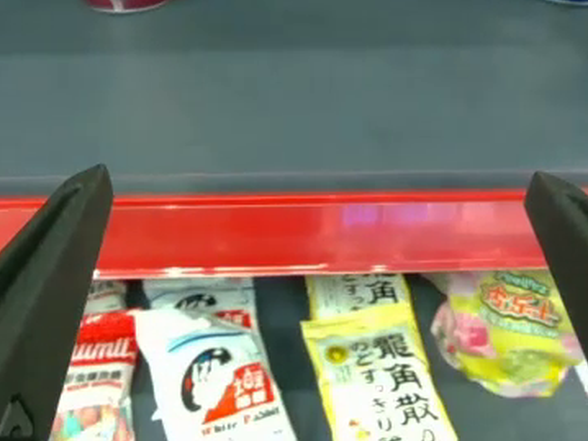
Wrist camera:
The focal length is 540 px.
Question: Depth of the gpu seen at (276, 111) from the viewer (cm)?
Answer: not in the image

Question: Which object, pixel (118, 171) or the shelf seen at (284, 102), has more distance to the camera?
Answer: the shelf seen at (284, 102)

